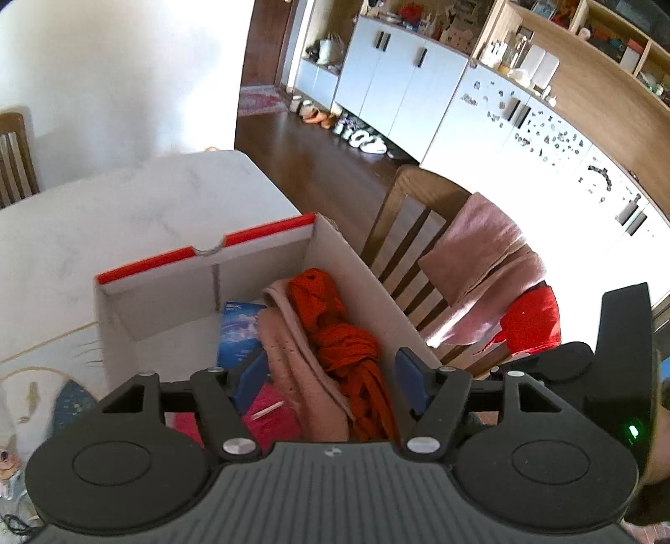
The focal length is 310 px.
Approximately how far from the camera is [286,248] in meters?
0.304

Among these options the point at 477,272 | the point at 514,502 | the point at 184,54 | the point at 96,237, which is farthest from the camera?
the point at 184,54

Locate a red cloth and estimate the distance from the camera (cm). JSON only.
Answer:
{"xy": [535, 323], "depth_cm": 45.3}

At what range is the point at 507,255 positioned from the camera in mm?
513

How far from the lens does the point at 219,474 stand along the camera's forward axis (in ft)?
0.164

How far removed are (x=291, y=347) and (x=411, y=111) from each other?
6.710 ft

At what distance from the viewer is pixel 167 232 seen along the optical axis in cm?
37.2

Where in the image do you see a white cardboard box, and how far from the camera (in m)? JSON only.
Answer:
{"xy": [200, 267], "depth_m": 0.256}

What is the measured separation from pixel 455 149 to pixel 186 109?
149.5 centimetres

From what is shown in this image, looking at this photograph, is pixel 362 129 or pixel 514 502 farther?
pixel 362 129

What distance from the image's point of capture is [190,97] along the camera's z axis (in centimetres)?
97.5

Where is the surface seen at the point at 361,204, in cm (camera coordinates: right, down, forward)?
(17.2, -44.3, 181.5)

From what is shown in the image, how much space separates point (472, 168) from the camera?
165.7 centimetres

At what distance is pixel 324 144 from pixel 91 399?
2.280 metres

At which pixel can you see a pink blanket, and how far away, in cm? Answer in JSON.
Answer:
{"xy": [481, 259], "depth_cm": 55.5}

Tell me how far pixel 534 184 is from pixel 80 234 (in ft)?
5.989

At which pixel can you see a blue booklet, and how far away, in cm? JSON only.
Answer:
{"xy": [239, 330], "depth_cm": 28.6}

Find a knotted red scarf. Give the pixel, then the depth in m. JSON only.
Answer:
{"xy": [343, 338], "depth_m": 0.259}

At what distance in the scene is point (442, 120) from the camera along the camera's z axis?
167.6 centimetres

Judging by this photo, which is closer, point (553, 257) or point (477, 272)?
point (477, 272)

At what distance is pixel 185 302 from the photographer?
11.00 inches

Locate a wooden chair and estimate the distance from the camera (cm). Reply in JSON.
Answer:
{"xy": [435, 192], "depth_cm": 61.3}

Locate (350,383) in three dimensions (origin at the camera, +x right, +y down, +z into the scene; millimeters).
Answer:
(15, 85, 244)
